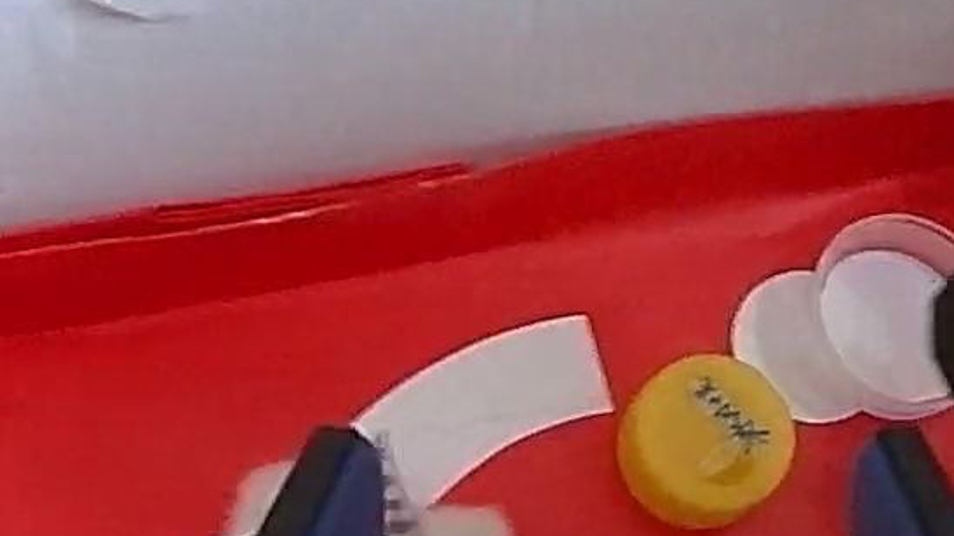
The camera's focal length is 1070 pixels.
Input: Would you mind estimating how wide the yellow cap is, in inches? Number only.
Output: 1.2
Input: From this vantage point, how far off is the yellow cap, in inches? Number only.
Output: 7.0
